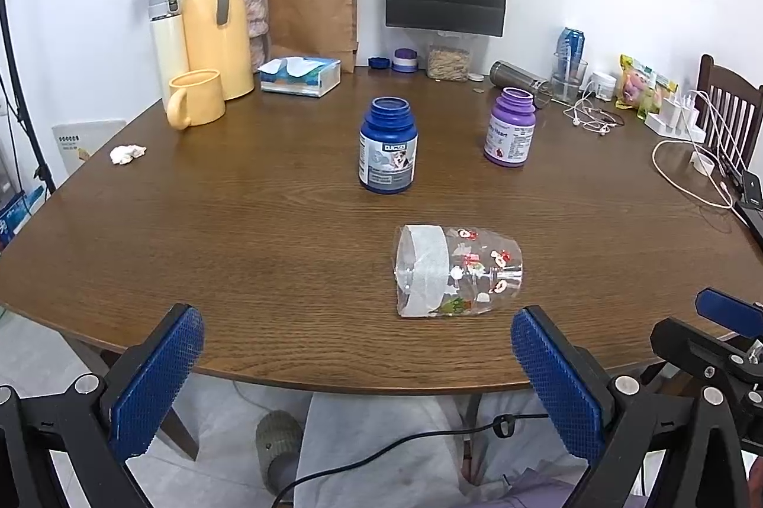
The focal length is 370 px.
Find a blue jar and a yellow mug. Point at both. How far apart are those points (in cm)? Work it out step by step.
Blue jar: at (387, 144), depth ≈ 37.2 cm
Yellow mug: at (195, 97), depth ≈ 54.0 cm
Difference across the image ≈ 31.6 cm
Depth difference = 54.0 − 37.2 = 16.8 cm
Distance = √(difference across the image² + depth difference²) = √(31.6² + 16.8²) = 35.8 cm
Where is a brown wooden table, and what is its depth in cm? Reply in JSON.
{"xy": [240, 227], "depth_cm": 36.0}
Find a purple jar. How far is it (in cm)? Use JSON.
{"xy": [509, 128], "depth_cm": 43.4}
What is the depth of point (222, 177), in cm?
43.9
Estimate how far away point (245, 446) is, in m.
0.771
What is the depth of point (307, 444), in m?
0.310
